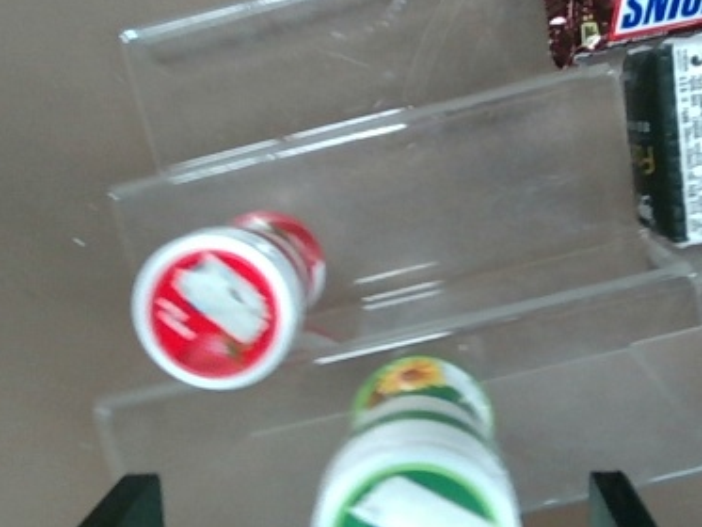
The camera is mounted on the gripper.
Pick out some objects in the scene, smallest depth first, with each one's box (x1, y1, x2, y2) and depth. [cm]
red white round container: [132, 211, 326, 390]; 24.4 cm
green white round container: [352, 356, 493, 439]; 24.9 cm

